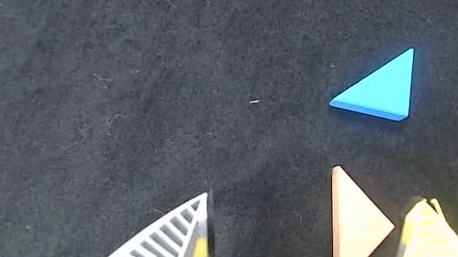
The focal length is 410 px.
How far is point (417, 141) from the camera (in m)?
0.18
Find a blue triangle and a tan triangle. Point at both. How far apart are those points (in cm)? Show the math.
Blue triangle: at (380, 88), depth ≈ 17.9 cm
Tan triangle: at (355, 225), depth ≈ 16.7 cm
Gap in the image plane ≈ 5.9 cm
Depth gap = 17.9 - 16.7 = 1.2 cm
Straight-line distance = √(gap in the image plane² + depth gap²) = √(5.9² + 1.2²) = 6.0 cm
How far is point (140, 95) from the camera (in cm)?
17.3
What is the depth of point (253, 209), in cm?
17.0
